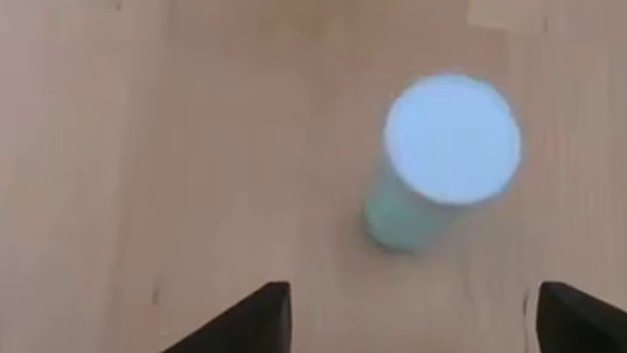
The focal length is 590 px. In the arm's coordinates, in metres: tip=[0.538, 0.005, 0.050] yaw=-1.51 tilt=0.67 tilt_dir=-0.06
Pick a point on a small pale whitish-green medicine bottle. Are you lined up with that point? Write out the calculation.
Small pale whitish-green medicine bottle: pixel (450, 158)
Spot straight below the gripper: (384, 349)
Offset right in the picture ≈ 0.005 m
Offset up in the picture ≈ 0.031 m
Picture right, in the arm's axes = (cos(yaw), sin(yaw)) = (cos(-1.51), sin(-1.51)) = (0.061, -0.998)
Picture up, in the arm's axes = (-sin(yaw), cos(yaw)) = (0.998, 0.061)
Move = offset right * picture right + offset up * picture up = 0.005 * (0.061, -0.998) + 0.031 * (0.998, 0.061) = (0.031, -0.003) m
Goal = tip + move = (0.538, 0.005) + (0.031, -0.003) = (0.569, 0.002) m
Length of the move = sqrt(0.031^2 + (-0.003)^2) = 0.031 m
Lined up (within 0.02 m)? 0.031 >= 0.02, so no
